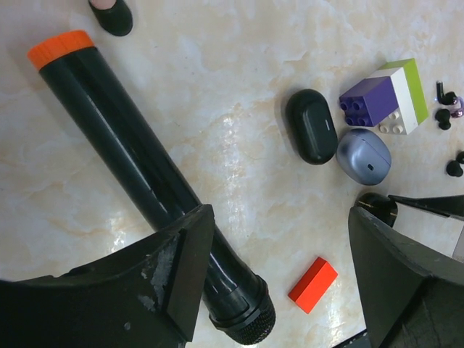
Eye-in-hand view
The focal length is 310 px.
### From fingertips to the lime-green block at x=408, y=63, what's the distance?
About 0.230m from the lime-green block at x=408, y=63.

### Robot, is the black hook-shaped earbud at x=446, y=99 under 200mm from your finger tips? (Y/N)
N

